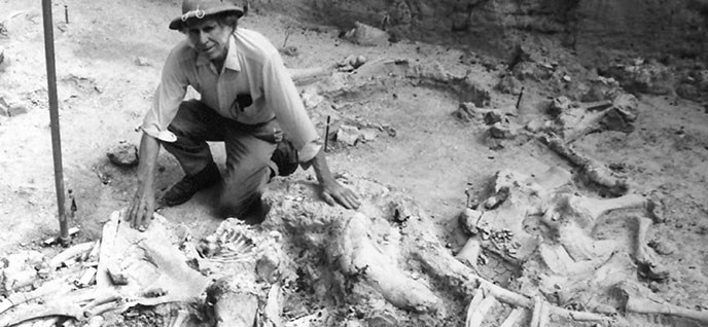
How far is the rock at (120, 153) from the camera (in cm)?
436.3
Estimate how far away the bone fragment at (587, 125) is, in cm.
511.3
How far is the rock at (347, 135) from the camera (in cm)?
484.4
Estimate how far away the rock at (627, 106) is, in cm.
528.1
